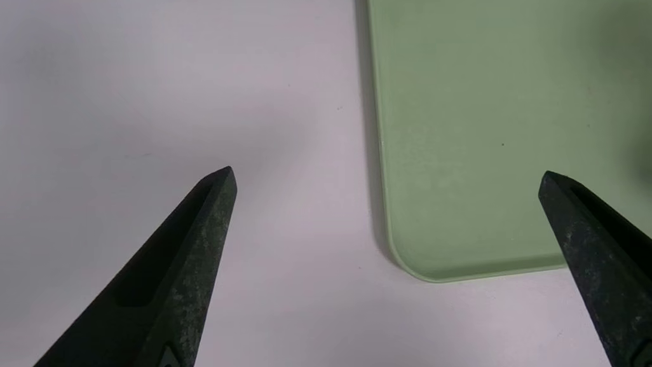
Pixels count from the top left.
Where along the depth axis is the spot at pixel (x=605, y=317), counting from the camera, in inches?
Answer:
3.4 inches
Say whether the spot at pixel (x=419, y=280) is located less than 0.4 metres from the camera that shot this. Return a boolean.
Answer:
true
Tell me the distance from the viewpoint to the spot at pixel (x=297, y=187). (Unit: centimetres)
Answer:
26.6 centimetres
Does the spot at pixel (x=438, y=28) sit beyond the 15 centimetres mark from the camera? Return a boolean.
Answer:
true
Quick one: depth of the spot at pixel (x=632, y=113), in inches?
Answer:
11.0 inches
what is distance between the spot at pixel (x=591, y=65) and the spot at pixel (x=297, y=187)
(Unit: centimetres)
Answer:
22.5 centimetres
